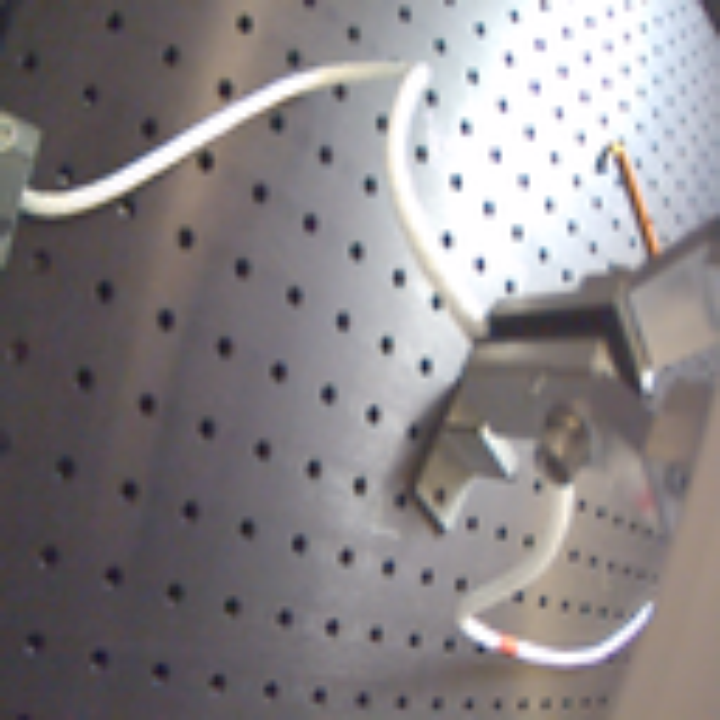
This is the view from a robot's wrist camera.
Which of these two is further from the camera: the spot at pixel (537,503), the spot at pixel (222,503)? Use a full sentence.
For the spot at pixel (537,503) versus the spot at pixel (222,503), the deeper object is the spot at pixel (537,503).
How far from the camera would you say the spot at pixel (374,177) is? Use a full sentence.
Relative to the camera, the spot at pixel (374,177) sits at a depth of 0.262 m.
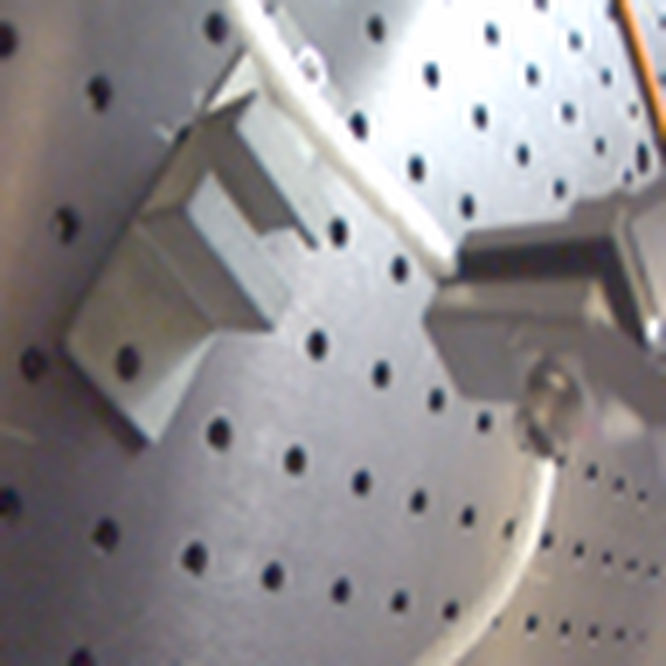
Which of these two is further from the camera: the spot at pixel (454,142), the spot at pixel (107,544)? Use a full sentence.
For the spot at pixel (454,142) versus the spot at pixel (107,544), the deeper object is the spot at pixel (454,142).
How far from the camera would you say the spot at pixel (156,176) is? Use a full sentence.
Relative to the camera, the spot at pixel (156,176) sits at a depth of 0.167 m.
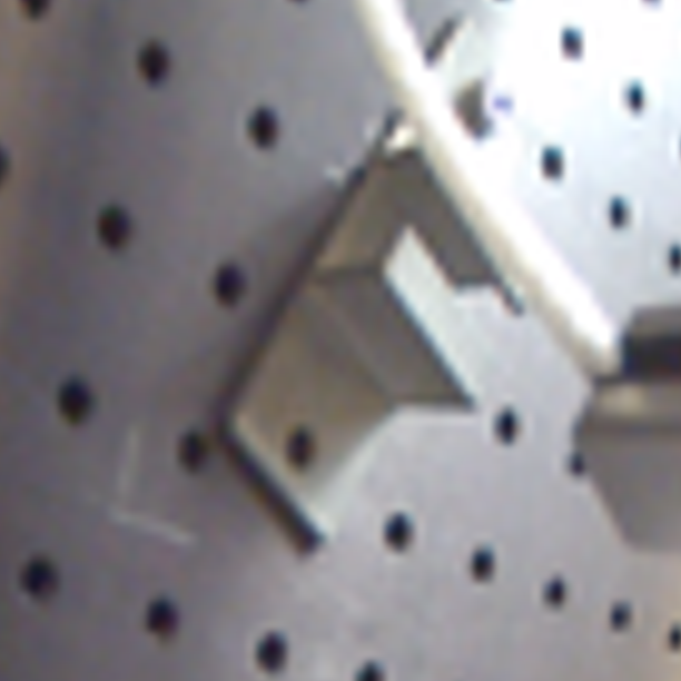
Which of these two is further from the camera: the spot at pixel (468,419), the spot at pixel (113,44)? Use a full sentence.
For the spot at pixel (468,419) versus the spot at pixel (113,44), the deeper object is the spot at pixel (468,419).
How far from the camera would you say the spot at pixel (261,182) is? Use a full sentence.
Relative to the camera, the spot at pixel (261,182) sits at a depth of 0.200 m.
